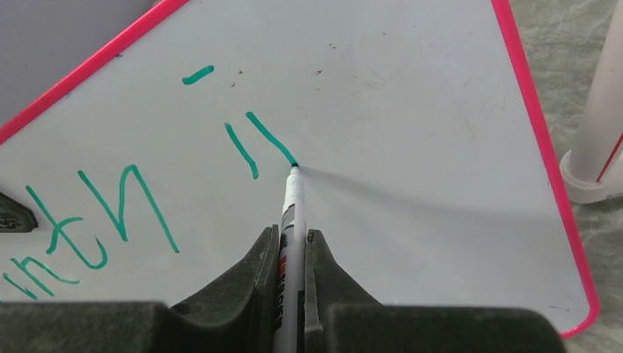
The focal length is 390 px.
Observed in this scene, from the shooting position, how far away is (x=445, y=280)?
226 mm

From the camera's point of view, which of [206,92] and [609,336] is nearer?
[206,92]

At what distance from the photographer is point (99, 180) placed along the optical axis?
7.79 inches

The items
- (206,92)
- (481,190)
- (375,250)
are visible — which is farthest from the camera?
(375,250)

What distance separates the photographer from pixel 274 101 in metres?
0.171

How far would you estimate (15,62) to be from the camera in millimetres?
595

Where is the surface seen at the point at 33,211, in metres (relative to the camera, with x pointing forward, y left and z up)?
(0.210, 0.154, -0.019)

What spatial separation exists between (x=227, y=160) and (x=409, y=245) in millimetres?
109

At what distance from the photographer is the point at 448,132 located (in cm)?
17.5

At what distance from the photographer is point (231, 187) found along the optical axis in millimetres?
197

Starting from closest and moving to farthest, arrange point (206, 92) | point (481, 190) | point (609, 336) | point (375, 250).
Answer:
point (206, 92) → point (481, 190) → point (375, 250) → point (609, 336)

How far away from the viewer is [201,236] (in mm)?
215

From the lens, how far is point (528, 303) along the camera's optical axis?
235mm

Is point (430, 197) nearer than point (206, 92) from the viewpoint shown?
No

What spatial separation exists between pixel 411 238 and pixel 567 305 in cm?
11.4

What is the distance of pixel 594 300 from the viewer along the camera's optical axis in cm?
23.0

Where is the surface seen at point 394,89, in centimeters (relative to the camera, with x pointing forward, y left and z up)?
(16.5, -3.5, 3.7)

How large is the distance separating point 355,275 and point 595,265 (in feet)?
0.628

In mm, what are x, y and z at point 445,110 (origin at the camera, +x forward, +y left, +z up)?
(169, -59, 29)

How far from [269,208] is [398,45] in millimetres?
101

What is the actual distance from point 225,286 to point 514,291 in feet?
0.668

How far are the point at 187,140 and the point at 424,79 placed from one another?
0.111m
